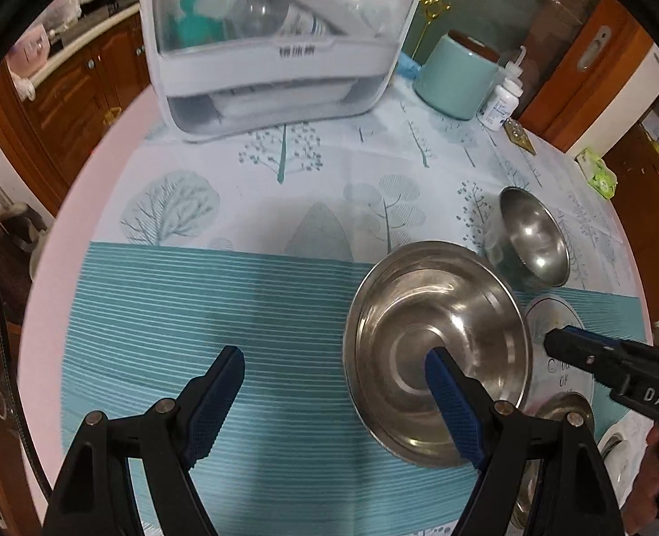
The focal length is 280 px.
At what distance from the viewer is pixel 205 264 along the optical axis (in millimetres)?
199

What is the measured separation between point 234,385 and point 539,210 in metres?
0.320

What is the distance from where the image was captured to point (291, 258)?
0.215 m

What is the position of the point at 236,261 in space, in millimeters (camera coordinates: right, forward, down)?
(-72, 205, -6)

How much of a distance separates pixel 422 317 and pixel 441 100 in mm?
343

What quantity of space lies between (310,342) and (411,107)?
0.360 m

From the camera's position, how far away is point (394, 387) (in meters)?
0.183

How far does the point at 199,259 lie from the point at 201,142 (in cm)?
14.2

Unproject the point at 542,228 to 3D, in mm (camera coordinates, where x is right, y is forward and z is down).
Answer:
(233, 235, -46)

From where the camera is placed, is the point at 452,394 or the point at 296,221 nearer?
the point at 452,394

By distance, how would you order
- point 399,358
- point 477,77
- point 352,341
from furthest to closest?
point 477,77
point 399,358
point 352,341

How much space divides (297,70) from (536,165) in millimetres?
453

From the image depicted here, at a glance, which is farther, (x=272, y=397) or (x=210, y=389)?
(x=272, y=397)

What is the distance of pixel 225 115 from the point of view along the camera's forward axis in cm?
23.7

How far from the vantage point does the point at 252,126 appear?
262 millimetres

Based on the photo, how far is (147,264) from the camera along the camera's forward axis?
19.0 cm

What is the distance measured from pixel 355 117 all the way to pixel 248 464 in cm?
36.9

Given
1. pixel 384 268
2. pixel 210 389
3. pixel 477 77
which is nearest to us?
pixel 210 389

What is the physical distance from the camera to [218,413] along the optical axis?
0.083 m

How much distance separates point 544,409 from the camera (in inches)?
7.69

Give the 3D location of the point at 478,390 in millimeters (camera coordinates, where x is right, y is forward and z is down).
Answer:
(52, 79, 42)

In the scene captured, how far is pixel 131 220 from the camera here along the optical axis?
0.661 ft

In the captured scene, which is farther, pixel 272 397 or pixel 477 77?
pixel 477 77
